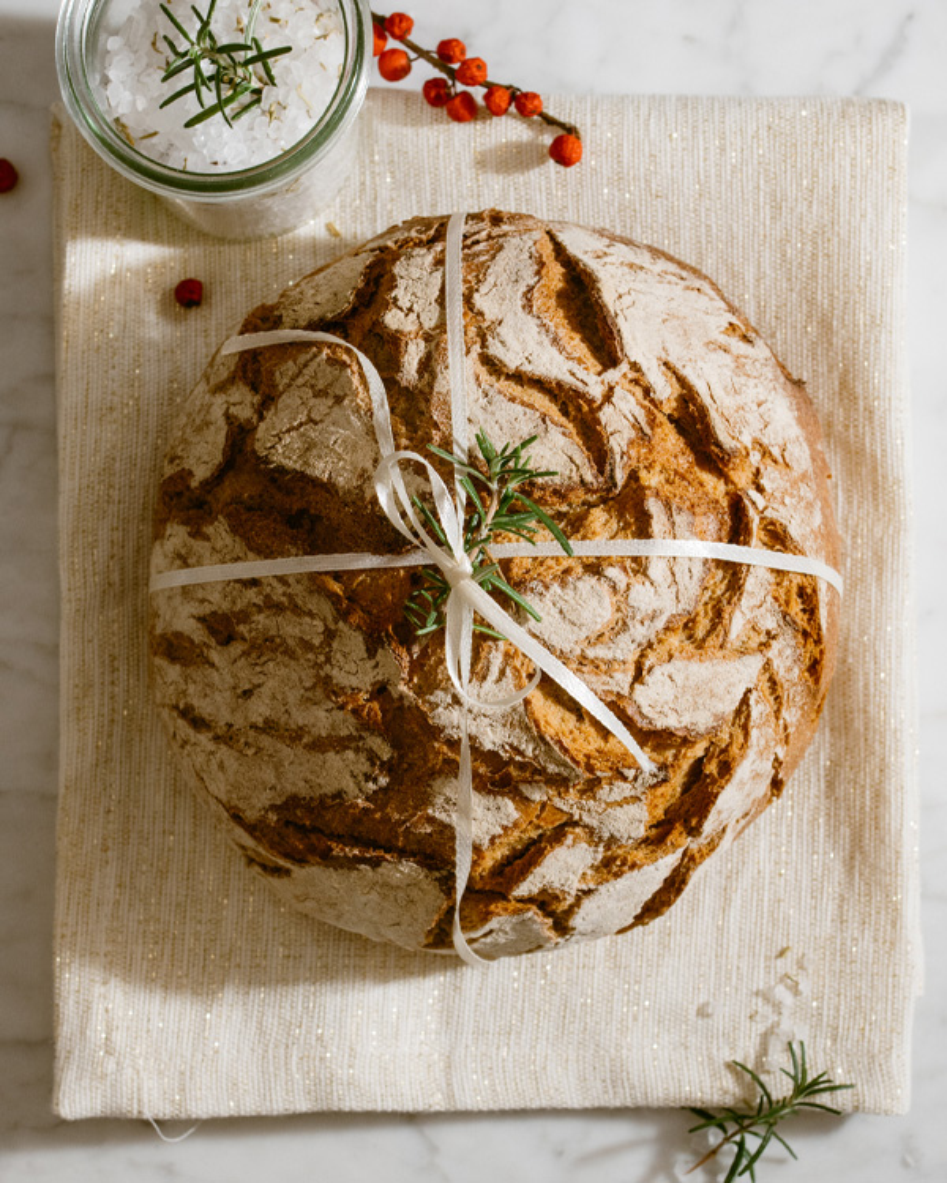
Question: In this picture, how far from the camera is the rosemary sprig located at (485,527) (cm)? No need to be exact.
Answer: 45 centimetres

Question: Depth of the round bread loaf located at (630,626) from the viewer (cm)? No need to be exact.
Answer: 47 centimetres

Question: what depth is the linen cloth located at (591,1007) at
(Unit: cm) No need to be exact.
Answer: 59 centimetres

